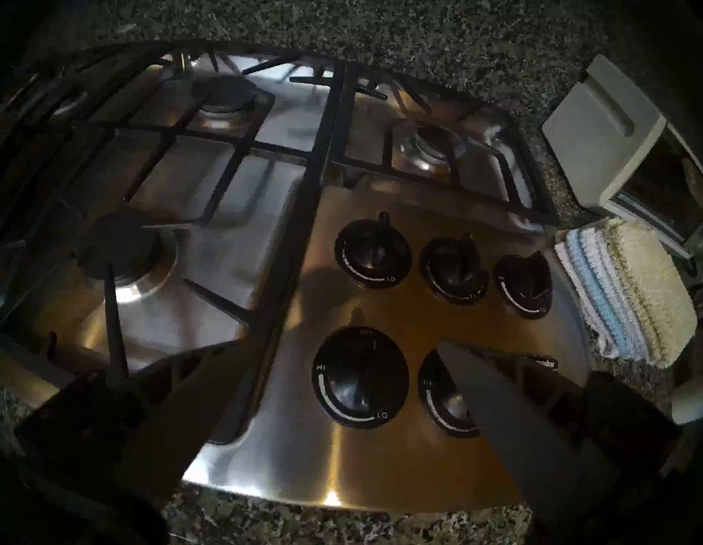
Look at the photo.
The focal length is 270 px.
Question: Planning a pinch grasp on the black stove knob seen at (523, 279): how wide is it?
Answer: About 0.05 m.

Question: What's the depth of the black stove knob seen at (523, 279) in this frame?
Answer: About 0.23 m.

